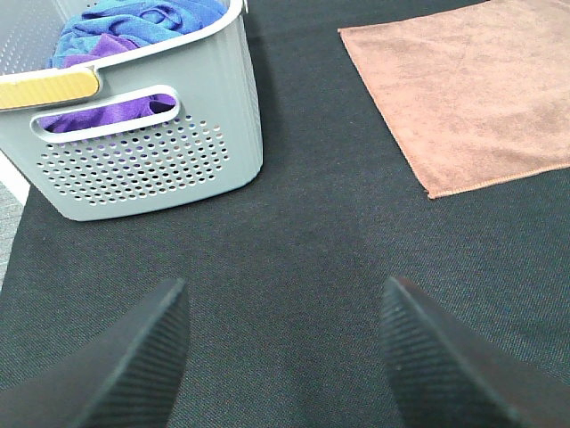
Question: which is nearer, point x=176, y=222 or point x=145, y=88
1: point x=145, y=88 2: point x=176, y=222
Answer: 1

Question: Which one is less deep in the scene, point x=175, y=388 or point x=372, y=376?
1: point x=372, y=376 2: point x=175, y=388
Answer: 2

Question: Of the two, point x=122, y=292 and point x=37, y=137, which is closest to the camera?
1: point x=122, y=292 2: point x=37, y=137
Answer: 2

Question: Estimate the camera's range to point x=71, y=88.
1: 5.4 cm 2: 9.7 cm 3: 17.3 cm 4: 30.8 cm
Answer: 4

